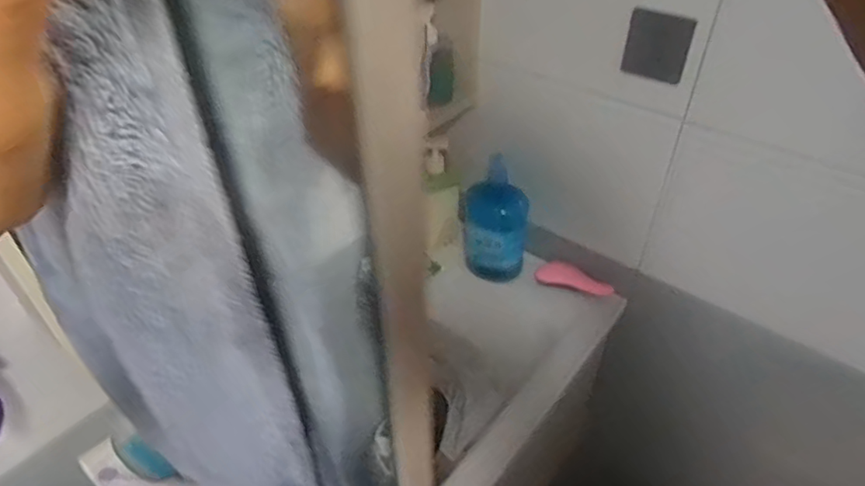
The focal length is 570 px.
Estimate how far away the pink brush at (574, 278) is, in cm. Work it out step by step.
Edges: (534, 272), (615, 290)
True size parallel to the image plane: about 15.3 cm
Size in the image = sqrt((615 - 534)^2 + (290 - 272)^2) = 83 px
Depth = focal length * true size / size in the image = 570 * 15.3 / 83 = 105.1 cm
